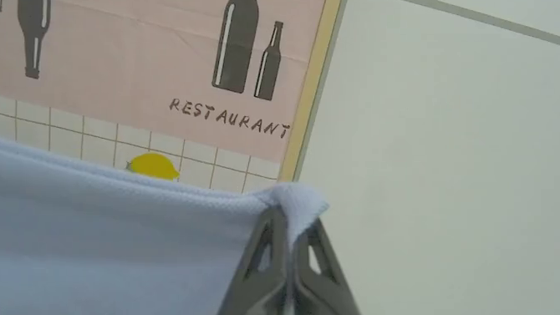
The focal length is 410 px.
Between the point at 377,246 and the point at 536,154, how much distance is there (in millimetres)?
338

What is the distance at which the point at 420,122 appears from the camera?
2.459 feet

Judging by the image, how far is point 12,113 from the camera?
0.578 metres

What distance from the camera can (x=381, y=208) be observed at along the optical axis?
80.2 cm

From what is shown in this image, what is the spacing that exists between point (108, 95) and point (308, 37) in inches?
11.24

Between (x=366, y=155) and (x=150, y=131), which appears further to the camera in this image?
(x=366, y=155)

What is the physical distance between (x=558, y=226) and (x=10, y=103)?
0.984 metres

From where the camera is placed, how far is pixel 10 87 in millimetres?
568

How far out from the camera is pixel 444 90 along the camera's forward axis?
0.732 metres

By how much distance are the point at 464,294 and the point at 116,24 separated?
82.5cm

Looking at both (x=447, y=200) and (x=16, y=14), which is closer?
(x=16, y=14)

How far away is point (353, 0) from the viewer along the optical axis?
668 mm

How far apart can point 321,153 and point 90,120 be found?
391 mm

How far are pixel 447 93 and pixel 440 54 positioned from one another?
0.225ft

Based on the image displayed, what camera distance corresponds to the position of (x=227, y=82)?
574mm

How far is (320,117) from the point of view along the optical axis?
28.67 inches

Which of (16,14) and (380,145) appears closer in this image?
(16,14)

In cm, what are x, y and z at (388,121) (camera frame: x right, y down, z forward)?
(19.5, -6.3, 74.8)

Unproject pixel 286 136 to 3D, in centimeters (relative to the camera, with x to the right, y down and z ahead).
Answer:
(1.0, -2.9, 59.7)

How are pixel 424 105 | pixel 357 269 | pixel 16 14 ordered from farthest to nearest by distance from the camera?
1. pixel 357 269
2. pixel 424 105
3. pixel 16 14

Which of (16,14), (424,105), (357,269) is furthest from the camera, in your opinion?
(357,269)

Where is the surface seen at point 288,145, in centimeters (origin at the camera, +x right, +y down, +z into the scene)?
(1.4, -1.6, 60.3)

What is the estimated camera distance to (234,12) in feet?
1.806
